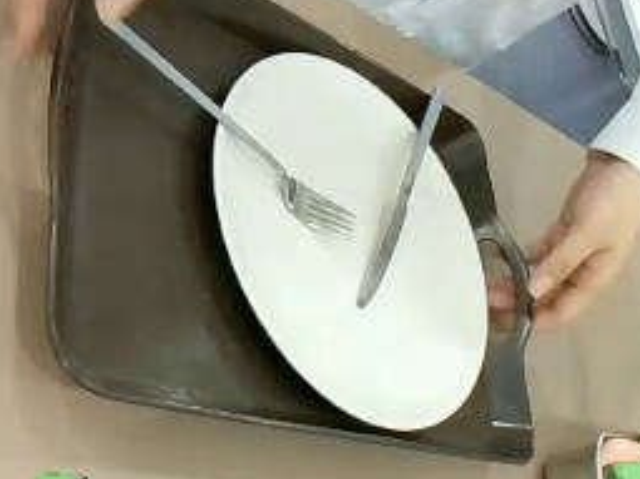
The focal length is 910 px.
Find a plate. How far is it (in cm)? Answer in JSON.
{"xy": [395, 362], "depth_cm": 56.5}
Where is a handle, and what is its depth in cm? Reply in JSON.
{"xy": [490, 231], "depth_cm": 69.6}
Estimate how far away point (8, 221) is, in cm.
41.4
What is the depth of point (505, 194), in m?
0.791
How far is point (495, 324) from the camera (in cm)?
66.4
